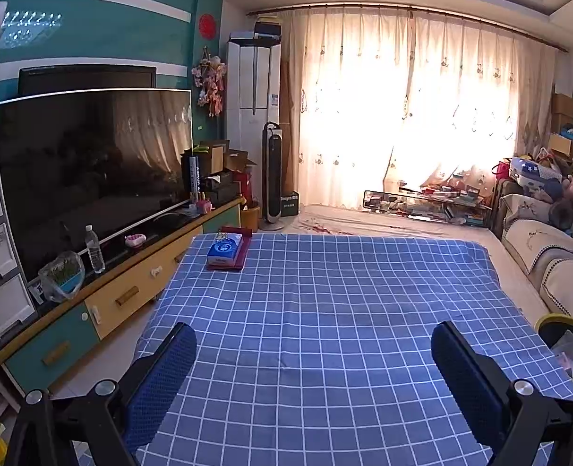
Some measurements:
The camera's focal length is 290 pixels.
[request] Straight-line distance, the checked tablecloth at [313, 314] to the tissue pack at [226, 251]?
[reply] About 215 mm
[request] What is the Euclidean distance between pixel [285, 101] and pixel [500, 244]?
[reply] About 2432 mm
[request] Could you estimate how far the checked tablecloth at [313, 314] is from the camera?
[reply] About 410 mm
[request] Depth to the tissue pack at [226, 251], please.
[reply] About 538 mm
